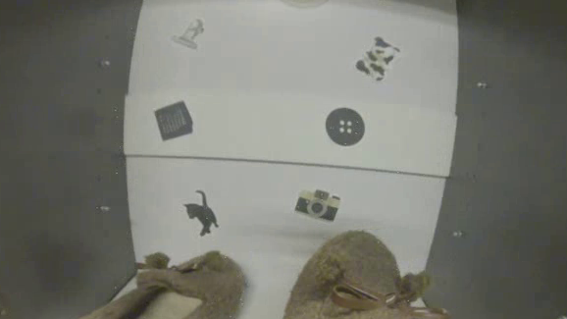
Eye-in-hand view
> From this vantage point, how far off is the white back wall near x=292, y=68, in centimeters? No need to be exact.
14 cm
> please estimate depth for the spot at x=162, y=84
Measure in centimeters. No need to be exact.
15 cm
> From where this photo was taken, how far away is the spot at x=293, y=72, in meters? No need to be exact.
0.14 m
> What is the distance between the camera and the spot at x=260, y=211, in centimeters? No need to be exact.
15 cm
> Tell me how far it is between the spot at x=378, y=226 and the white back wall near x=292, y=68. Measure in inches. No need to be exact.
4 in
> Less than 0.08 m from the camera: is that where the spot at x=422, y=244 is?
nope
